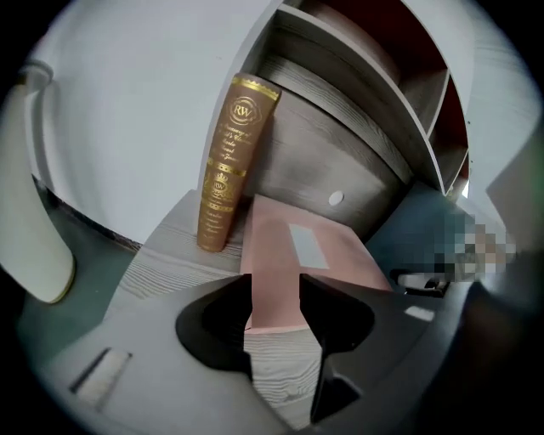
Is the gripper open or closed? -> It is open.
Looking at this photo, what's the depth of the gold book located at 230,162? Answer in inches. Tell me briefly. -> Its depth is about 4.5 inches.
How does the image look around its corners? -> Dark, with rounded black edges.
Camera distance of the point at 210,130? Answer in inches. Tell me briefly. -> Close to 4.3 inches.
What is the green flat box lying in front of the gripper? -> The flat box-like object in front of the gripper is pink, not green, and has a pale label on it.
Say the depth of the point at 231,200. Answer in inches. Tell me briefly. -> I'd say 5.6 inches.
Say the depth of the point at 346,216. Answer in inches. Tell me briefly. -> Somewhere near 15.6 inches.
